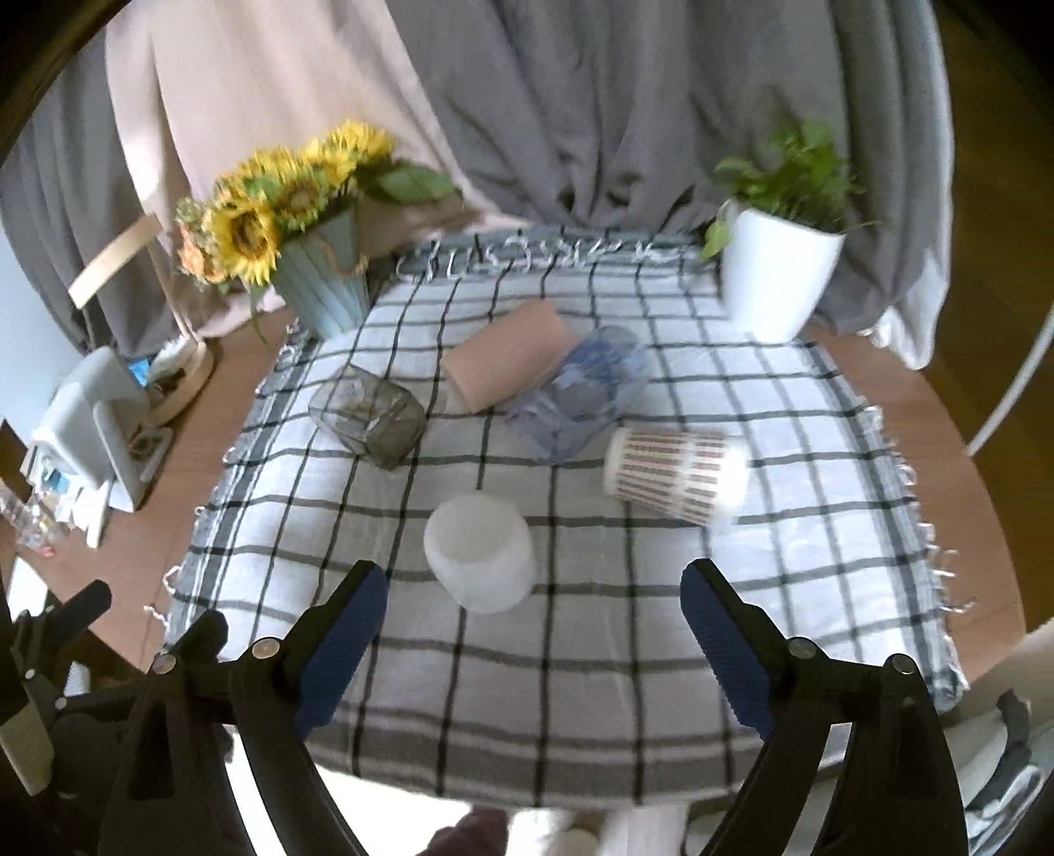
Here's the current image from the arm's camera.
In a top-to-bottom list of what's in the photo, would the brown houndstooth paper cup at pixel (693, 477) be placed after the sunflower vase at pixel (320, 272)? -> Yes
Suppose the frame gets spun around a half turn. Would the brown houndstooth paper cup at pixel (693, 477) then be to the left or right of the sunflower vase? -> Left
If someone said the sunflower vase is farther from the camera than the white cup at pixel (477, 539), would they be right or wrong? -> Right
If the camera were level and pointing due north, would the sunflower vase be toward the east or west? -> West
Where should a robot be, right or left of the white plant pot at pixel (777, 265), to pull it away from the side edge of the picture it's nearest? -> Left
